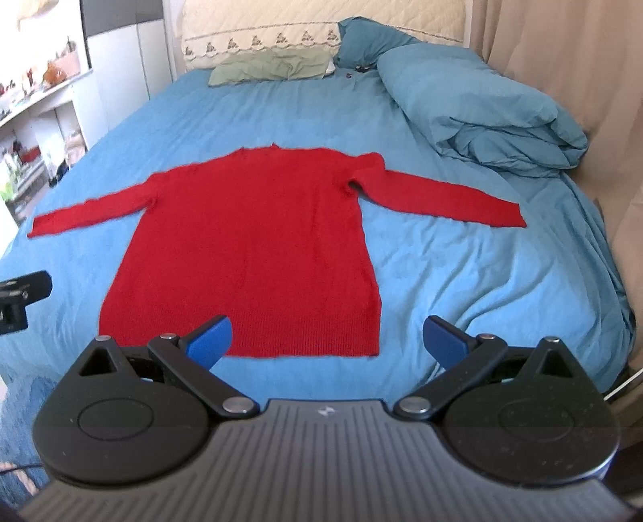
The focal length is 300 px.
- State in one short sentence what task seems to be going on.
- A gripper seems about to fold a sweater laid out on a bed.
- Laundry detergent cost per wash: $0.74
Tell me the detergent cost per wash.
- $0.74 per wash
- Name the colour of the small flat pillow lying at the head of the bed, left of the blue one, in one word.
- Green
- Of the rolled blue duvet located at <478, 108> and the red long-sleeved sweater located at <257, 245>, which sits deeper in the scene? Answer in JSON.
- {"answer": "rolled blue duvet"}
- Along the viewing direction, how far away is the surface at <354, 365>? [millimeters] Answer in JSON.
- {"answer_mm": 345}
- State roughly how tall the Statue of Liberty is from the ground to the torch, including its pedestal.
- About 93 metres
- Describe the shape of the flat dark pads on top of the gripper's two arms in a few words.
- Round, like discs
